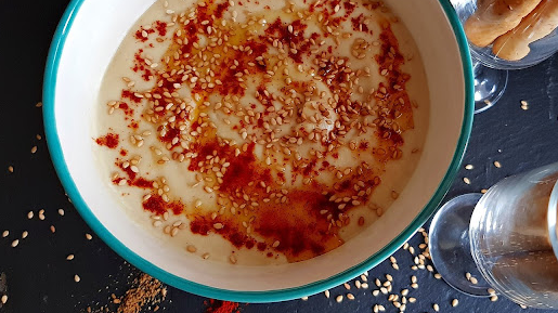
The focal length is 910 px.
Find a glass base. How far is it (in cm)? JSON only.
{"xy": [456, 246], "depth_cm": 37.4}
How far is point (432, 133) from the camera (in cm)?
35.6
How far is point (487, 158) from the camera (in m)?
0.377
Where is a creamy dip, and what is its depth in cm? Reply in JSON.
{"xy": [261, 113], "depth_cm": 36.6}
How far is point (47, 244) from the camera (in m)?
0.365
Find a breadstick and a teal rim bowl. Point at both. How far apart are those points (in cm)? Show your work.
Breadstick: pixel (552, 10), depth ≈ 31.8 cm
Teal rim bowl: pixel (170, 275), depth ≈ 33.0 cm
Offset across the image ≈ 16.4 cm
Depth offset = 33.0 - 31.8 = 1.2 cm
Total distance = √(offset across the image² + depth offset²) = √(16.4² + 1.2²) = 16.4 cm
